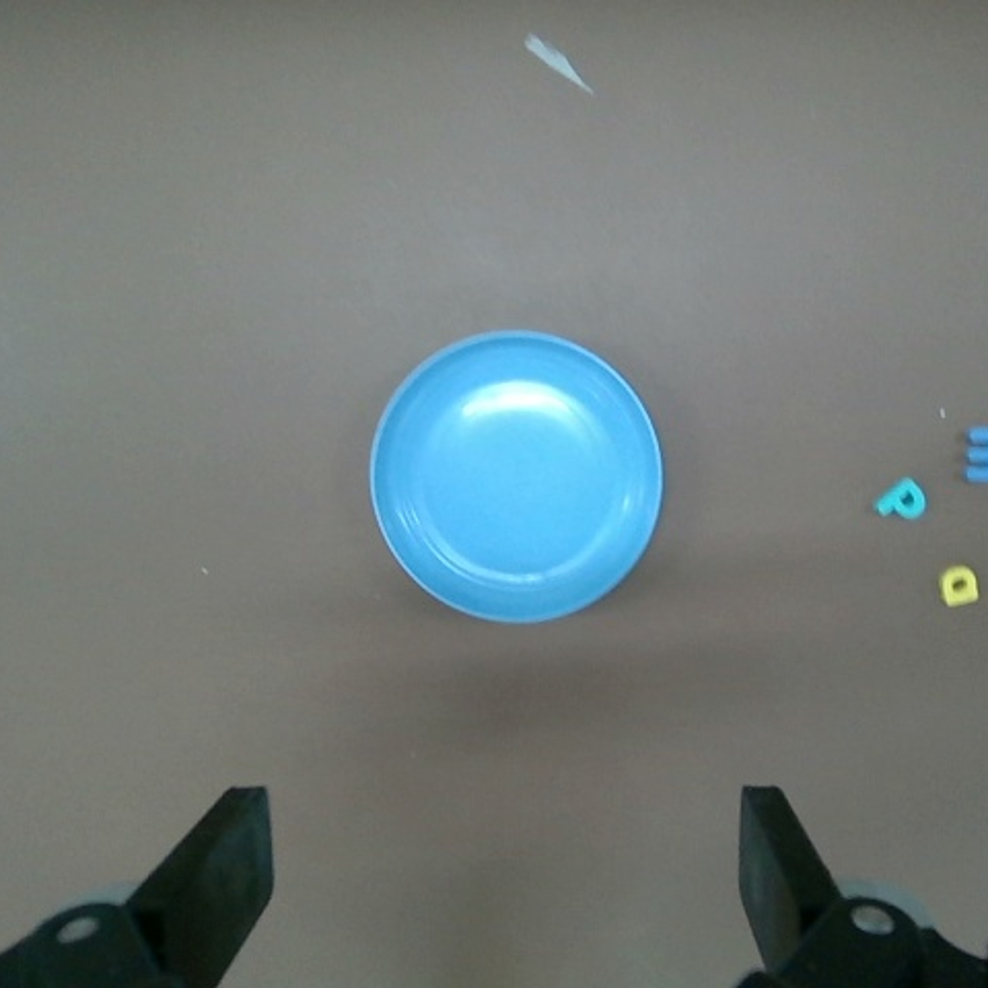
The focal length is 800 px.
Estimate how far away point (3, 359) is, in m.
0.554
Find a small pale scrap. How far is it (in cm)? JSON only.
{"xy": [554, 60], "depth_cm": 52.9}
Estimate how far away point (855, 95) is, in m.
0.533
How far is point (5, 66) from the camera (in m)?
0.529
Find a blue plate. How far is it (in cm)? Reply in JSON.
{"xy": [517, 453], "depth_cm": 55.6}
